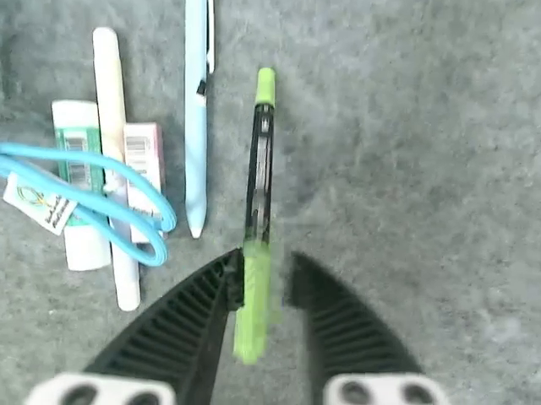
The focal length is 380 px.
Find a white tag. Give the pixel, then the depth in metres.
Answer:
[38, 203], 0.184 metres

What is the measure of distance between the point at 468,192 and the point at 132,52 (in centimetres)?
19.7

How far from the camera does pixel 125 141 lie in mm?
184

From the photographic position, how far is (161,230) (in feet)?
0.612

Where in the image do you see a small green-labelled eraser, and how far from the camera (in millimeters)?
(79, 169), 181 millimeters

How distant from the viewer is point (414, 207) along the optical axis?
216 millimetres

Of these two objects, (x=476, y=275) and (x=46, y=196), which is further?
(x=476, y=275)

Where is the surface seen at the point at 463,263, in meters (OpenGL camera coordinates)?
(0.107, -0.035, -0.222)

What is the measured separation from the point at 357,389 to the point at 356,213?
144mm

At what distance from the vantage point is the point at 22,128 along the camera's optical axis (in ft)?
0.629

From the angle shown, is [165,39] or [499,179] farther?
[499,179]

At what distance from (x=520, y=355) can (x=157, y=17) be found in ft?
0.927

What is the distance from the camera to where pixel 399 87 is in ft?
0.687

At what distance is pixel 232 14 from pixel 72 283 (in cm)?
16.4

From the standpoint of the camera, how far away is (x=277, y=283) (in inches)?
8.33

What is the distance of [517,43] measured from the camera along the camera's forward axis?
0.213 meters

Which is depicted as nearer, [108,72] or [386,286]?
[108,72]

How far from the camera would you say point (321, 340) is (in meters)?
0.092

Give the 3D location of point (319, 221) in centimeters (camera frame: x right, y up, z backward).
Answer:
(2.3, -1.0, -21.1)
